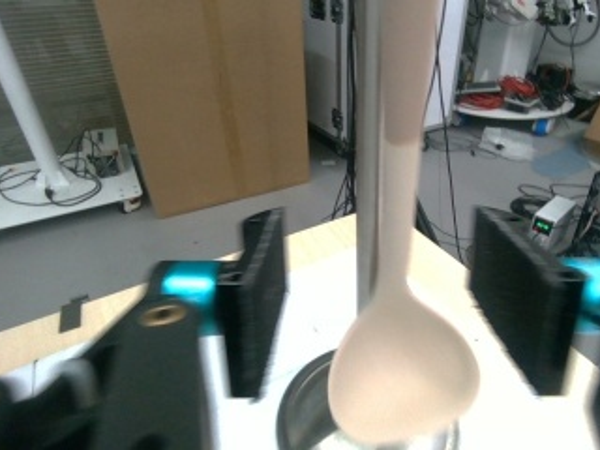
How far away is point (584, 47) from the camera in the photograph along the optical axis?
258.4cm

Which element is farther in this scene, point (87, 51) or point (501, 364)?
point (87, 51)

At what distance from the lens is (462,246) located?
1.59 m

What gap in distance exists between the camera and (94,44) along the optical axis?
203.7 cm

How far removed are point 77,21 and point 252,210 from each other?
3.935ft

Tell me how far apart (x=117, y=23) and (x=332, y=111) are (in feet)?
3.58

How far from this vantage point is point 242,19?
1.57m

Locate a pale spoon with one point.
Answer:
[404, 366]

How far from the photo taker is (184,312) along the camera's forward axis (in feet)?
0.22

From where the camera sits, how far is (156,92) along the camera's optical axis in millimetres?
1590

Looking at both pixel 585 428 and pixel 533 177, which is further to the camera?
pixel 533 177

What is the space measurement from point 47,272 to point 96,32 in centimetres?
118.0

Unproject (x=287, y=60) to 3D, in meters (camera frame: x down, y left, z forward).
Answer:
(-0.689, 0.048, 1.718)

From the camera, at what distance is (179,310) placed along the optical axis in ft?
0.22

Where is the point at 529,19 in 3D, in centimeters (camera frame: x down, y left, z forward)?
(-120.3, -134.2, 225.4)

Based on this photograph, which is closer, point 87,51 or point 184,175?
point 184,175

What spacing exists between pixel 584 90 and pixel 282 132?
215.4 cm

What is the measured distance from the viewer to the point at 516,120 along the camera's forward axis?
8.331 feet
